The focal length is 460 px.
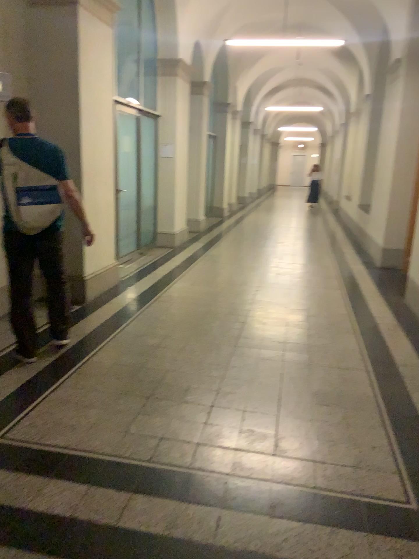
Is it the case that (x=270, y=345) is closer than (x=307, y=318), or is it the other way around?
(x=270, y=345)

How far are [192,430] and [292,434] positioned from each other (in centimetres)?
56

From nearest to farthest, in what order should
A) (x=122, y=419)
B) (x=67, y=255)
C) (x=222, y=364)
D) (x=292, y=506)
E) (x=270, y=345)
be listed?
(x=292, y=506) → (x=122, y=419) → (x=222, y=364) → (x=270, y=345) → (x=67, y=255)

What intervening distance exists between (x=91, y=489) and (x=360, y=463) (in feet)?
4.31

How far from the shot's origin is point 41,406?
2748 mm

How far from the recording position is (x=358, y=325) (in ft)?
14.3

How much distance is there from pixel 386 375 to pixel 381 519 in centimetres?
150

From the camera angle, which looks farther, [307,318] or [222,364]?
[307,318]

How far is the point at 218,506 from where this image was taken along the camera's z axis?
2.00 m

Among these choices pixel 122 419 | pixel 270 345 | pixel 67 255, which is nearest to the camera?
pixel 122 419

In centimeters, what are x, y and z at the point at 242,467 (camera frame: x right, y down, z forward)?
(16, 95, 226)

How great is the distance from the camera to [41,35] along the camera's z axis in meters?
4.34

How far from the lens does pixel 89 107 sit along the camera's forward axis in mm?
4516

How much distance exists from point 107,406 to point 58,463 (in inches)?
21.9

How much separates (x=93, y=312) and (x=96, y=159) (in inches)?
60.9

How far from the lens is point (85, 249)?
15.6 ft

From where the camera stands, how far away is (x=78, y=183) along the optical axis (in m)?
4.55

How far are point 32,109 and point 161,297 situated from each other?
7.30ft

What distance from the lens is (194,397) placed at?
9.60 ft

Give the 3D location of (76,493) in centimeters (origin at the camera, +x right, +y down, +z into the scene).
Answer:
(-58, 97, 204)

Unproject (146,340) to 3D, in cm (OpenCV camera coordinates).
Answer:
(-51, 55, 382)

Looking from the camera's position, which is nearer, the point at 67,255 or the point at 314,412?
the point at 314,412

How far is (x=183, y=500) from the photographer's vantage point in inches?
79.7
